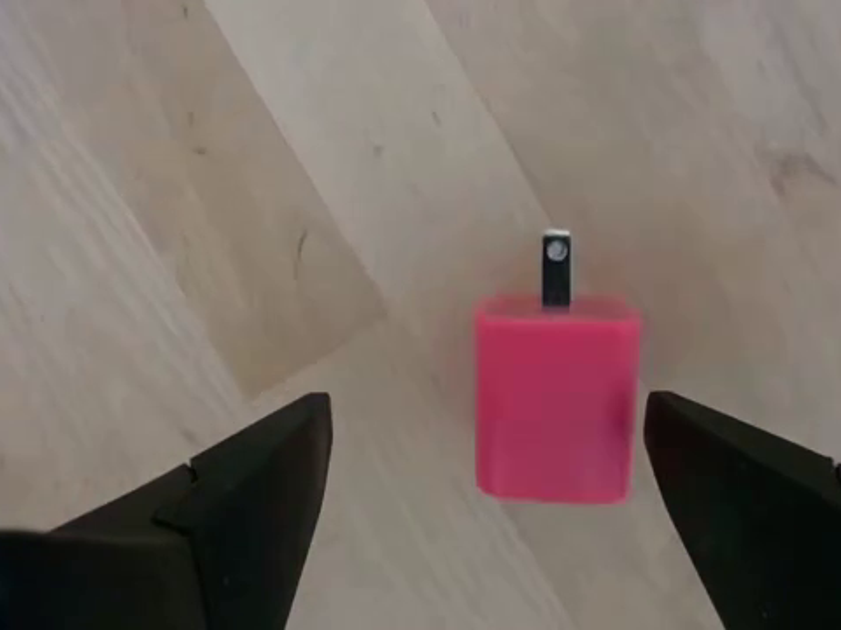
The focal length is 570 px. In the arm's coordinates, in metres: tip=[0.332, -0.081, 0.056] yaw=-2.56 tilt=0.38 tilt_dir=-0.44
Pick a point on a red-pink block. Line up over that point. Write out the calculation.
Red-pink block: at (556, 352)
Spot straight below the gripper: (488, 409)
Gap right in the image ≈ 0.013 m
Gap up in the image ≈ 0.012 m
Image right, in the arm's axes = (cos(yaw), sin(yaw)) = (cos(-2.56), sin(-2.56)) = (-0.836, -0.549)
Image up, in the arm's axes = (-sin(yaw), cos(yaw)) = (0.549, -0.836)
Move = gap right × image right + gap up × image up = 0.013 × (-0.836, -0.549) + 0.012 × (0.549, -0.836) = (-0.004, -0.017) m
New position = tip + move = (0.332, -0.081) + (-0.004, -0.017) = (0.328, -0.098) m
Length of the move = √((-0.004)² + (-0.017)²) = 0.017 m
Already lined up (within 0.02 m)? 0.017 < 0.02, so yes
